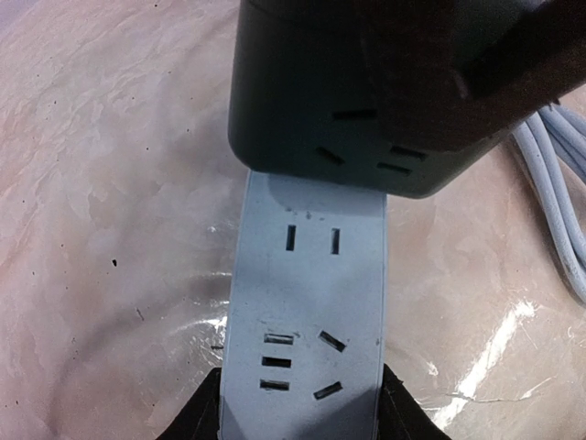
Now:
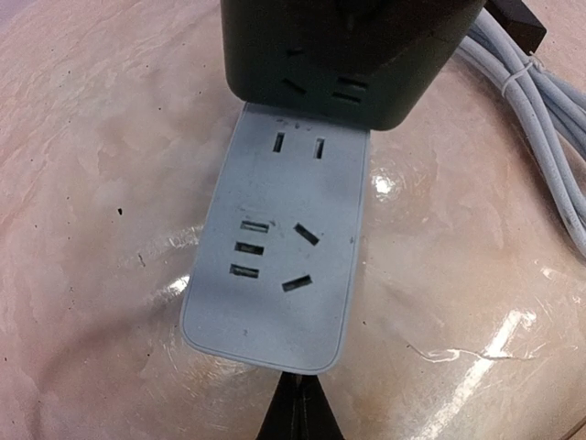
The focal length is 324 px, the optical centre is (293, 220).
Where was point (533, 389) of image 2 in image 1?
[522, 426]
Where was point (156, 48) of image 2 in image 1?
[141, 76]
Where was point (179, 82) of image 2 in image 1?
[166, 118]
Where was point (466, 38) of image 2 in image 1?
hidden
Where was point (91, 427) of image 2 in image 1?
out of view
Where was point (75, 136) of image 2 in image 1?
[64, 177]
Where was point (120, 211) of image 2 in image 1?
[114, 262]
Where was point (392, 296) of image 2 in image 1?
[386, 348]
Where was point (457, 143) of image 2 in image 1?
[456, 181]
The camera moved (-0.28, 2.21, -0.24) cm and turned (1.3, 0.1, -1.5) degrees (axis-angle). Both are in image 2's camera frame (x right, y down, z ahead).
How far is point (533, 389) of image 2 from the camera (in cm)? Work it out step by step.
In image 1: (522, 426)
Lens distortion: too large to triangulate
Depth by eye: about 8.9 cm
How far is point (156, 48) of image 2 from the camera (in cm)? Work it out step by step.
In image 1: (141, 76)
Lens distortion: too large to triangulate
Depth by eye: about 16.4 cm
